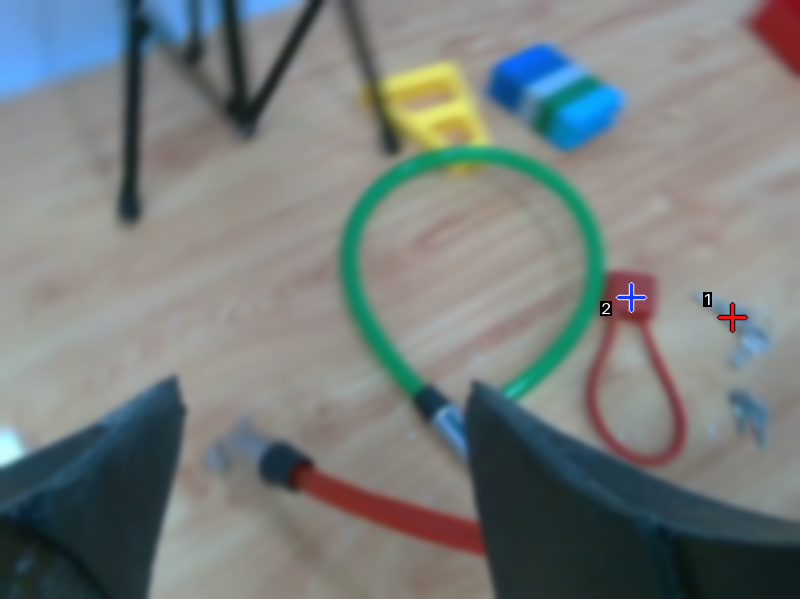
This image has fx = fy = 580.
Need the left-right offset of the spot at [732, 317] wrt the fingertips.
Best guess: 28.9cm to the right.
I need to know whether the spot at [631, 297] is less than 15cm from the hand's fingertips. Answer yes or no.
No.
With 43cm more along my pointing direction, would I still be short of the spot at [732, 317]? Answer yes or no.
No.
